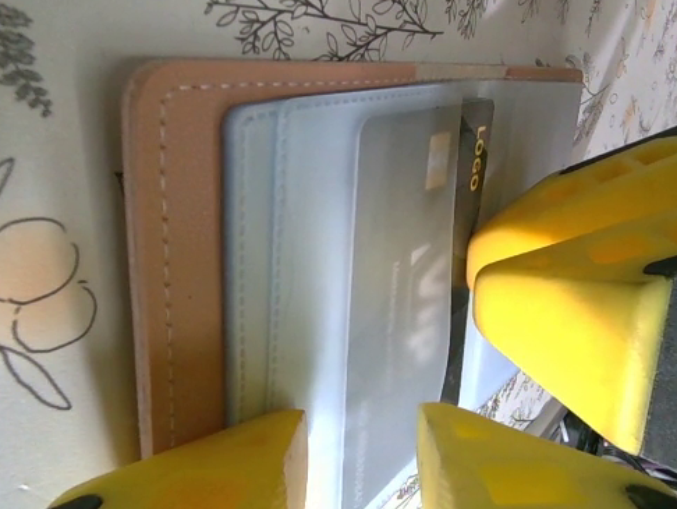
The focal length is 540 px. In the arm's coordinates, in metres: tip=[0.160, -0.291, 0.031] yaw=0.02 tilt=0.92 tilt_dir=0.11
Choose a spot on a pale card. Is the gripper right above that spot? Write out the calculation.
Pale card: pixel (404, 317)
Going straight down, the gripper lands at: (320, 411)
Gap right in the image ~ 0.026 m
Gap up in the image ~ 0.008 m
Image right, in the arm's axes = (cos(yaw), sin(yaw)) = (cos(0.02), sin(0.02)) = (1.000, 0.020)
Image up, in the arm's axes = (-sin(yaw), cos(yaw)) = (-0.020, 1.000)
Move = gap right * image right + gap up * image up = 0.026 * (1.000, 0.020) + 0.008 * (-0.020, 1.000) = (0.026, 0.009) m
Target = tip + move = (0.160, -0.291) + (0.026, 0.009) = (0.186, -0.282) m
Length of the move = sqrt(0.026**2 + 0.009**2) = 0.028 m
Lined up (within 0.02 m)? 0.028 >= 0.02, so no
